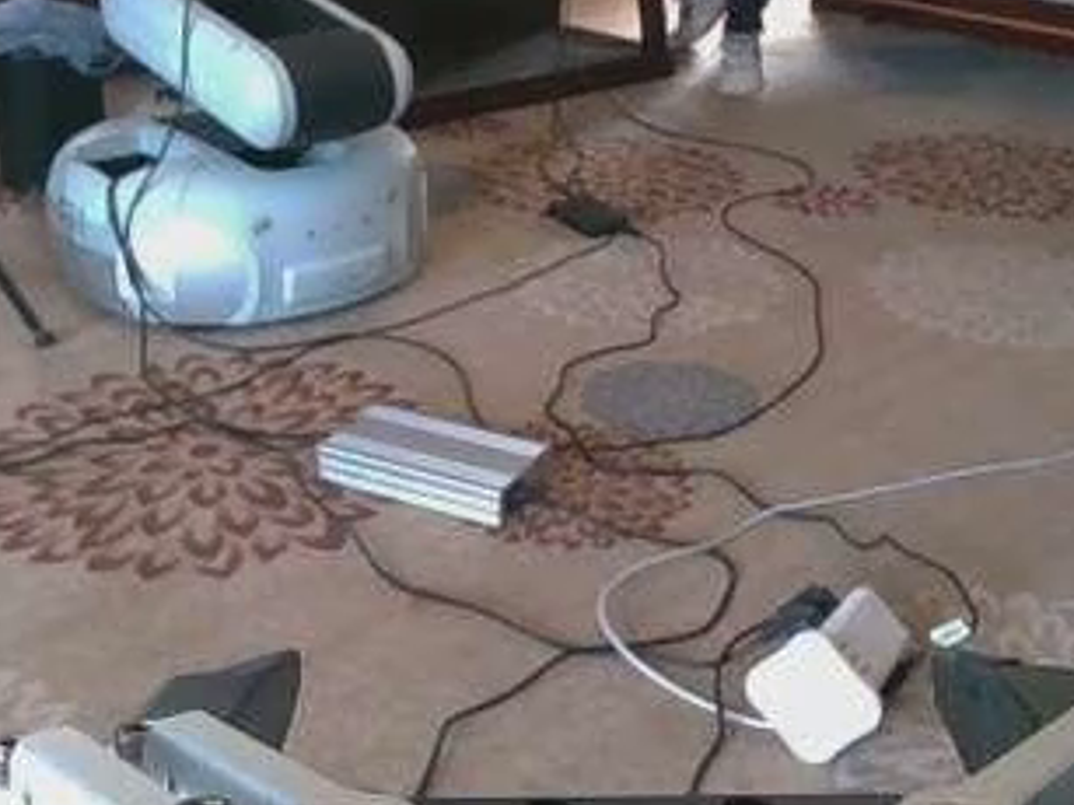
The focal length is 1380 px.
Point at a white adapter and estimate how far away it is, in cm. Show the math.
Pixel: (813, 691)
Opposite edges: (804, 632), (875, 727)
Span in pixels = √((875 - 804)² + (727 - 632)²) = 119 px
Physical span ≈ 10.3 cm
Depth = focal length · physical span / span in pixels = 1380 · 10.3 / 119 = 119.4 cm
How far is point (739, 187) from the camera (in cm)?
272.3
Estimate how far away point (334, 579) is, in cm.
148.9
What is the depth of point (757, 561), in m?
1.53
